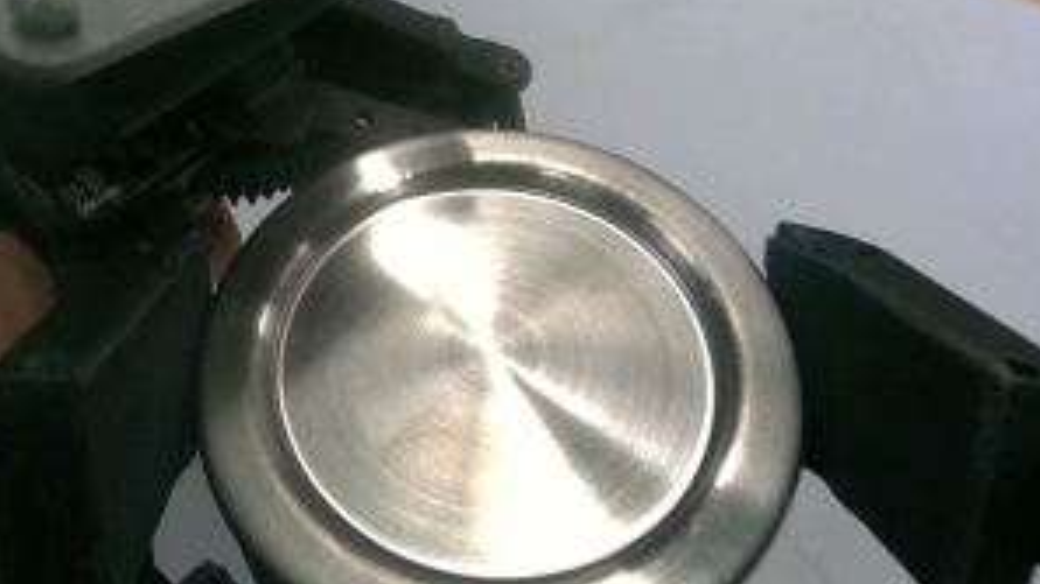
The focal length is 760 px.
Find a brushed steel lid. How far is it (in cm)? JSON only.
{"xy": [498, 400], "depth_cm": 8.0}
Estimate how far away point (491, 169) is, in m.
0.094
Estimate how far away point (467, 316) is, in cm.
8.5
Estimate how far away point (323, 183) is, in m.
0.093
